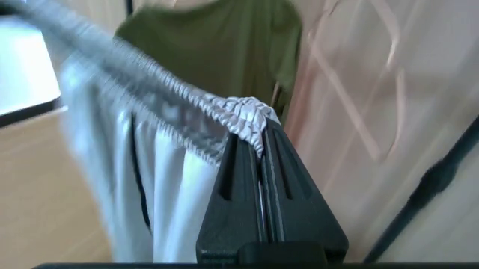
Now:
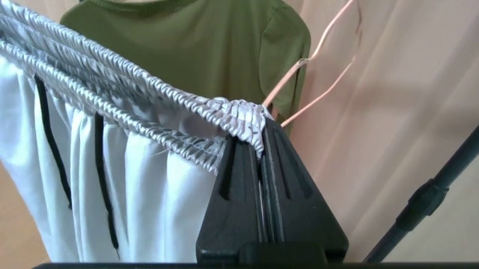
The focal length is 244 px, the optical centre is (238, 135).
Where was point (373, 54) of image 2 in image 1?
[393, 46]
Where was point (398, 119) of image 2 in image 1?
[420, 108]
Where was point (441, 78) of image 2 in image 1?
[464, 67]
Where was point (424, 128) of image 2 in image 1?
[448, 116]
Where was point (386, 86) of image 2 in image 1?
[407, 76]
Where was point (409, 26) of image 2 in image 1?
[429, 17]
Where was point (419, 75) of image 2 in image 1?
[441, 65]
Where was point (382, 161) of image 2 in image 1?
[405, 150]
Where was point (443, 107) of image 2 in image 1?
[467, 95]
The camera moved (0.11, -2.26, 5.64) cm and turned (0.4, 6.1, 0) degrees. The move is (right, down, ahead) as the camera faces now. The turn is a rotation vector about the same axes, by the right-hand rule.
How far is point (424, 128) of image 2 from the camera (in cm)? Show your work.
Same point in image 1: (448, 116)
Lens distortion: small
Corrected for the turn = (448, 116) rotated by (-0.4, -6.1, 0) degrees = (406, 119)
Parallax in x = 406 − 424 = -18 px
Pixels from centre = 406 − 238 = 168 px
Depth = (focal length × move right − pixels from centre × move ahead) / parallax = (244 × 0.11 − 168 × 5.64) / (-18) = (26.84 − 947.52) / (-18) = -920.68 / (-18) = 51.1 cm
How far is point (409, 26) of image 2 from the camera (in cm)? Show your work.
Same point in image 1: (429, 17)
Lens distortion: small
Corrected for the turn = (429, 17) rotated by (-0.4, -6.1, 0) degrees = (390, 27)
Parallax in x = 390 − 409 = -19 px
Pixels from centre = 390 − 238 = 152 px
Depth = (focal length × move right − pixels from centre × move ahead) / parallax = (244 × 0.11 − 152 × 5.64) / (-19) = (26.84 − 857.28) / (-19) = -830.44 / (-19) = 43.7 cm
